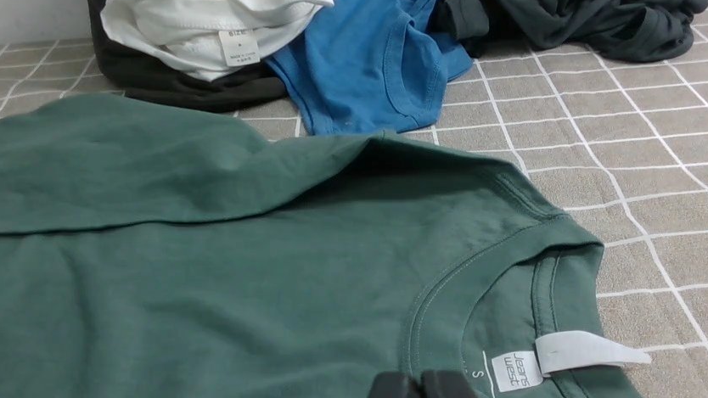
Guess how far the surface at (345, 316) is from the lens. 14.9in
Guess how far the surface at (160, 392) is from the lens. 13.6in
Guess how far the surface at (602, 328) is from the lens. 13.9in
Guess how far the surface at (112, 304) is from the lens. 15.8in
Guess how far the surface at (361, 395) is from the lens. 13.0in
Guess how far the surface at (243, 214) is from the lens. 18.2in
